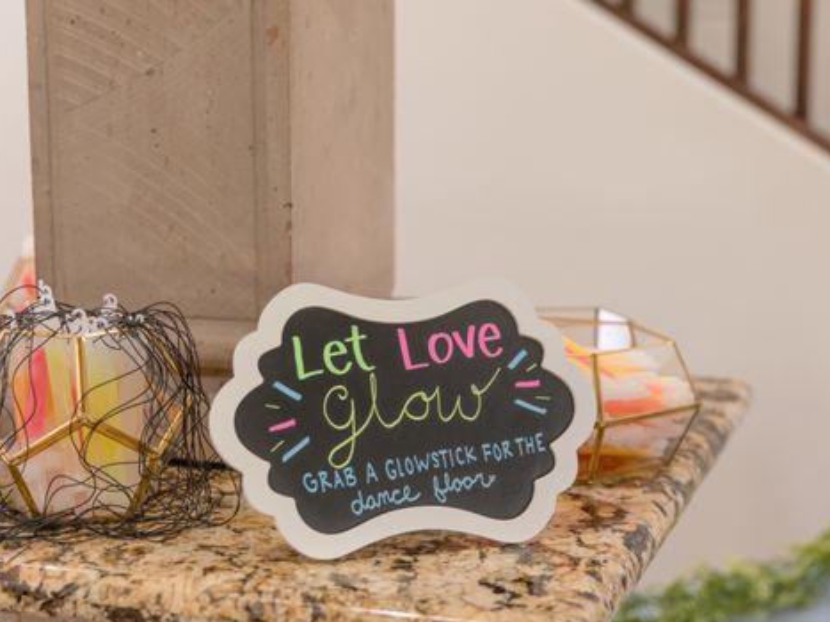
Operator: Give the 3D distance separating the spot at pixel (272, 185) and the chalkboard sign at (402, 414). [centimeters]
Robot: 29.3 centimeters
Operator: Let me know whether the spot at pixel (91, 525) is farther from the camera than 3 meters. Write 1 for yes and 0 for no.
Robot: 0
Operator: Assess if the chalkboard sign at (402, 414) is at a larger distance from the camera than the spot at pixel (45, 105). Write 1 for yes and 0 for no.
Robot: 0
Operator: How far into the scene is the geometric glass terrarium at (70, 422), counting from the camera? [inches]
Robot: 58.6 inches
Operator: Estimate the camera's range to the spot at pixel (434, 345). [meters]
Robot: 1.493 meters
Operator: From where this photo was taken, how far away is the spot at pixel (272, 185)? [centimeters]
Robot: 167.4 centimeters
